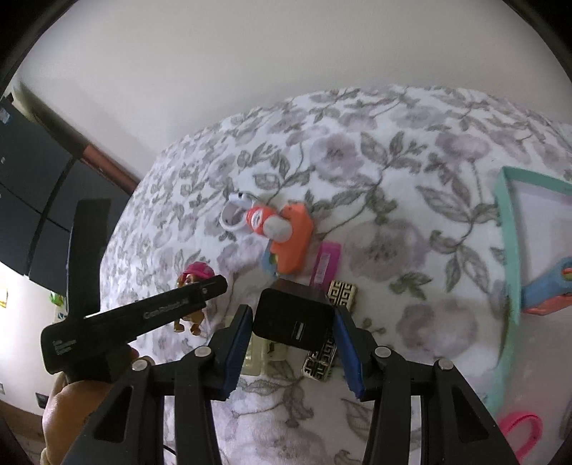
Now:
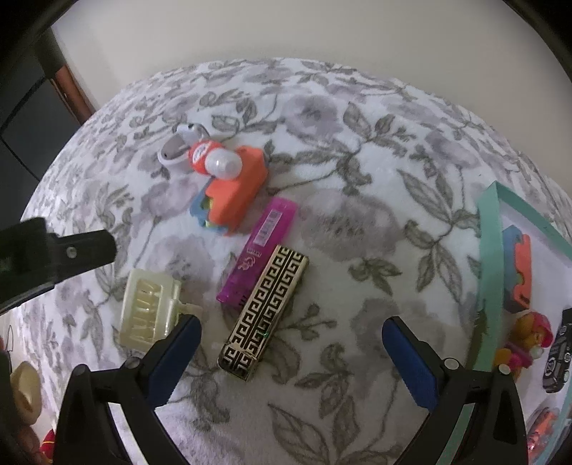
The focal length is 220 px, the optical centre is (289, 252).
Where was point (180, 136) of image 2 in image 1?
[234, 204]
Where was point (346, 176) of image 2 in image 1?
[375, 207]
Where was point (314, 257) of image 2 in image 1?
[361, 283]
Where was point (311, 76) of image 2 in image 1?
[323, 111]
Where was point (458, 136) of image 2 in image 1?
[465, 126]
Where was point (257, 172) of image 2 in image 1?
[304, 226]
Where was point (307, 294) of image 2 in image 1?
[360, 312]
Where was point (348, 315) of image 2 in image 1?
[393, 322]
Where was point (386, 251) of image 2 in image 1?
[417, 264]
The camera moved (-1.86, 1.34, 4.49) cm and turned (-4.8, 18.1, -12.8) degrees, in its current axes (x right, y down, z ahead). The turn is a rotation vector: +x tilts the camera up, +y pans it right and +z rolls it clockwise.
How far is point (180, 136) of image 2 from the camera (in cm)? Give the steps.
Match in image 1: (234, 204)
Lens distortion: too large to triangulate
Depth by eye ≈ 18.6 cm
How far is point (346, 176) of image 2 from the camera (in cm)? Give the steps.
Match in image 1: (375, 207)
Lens distortion: too large to triangulate
Depth by eye ≈ 16.5 cm
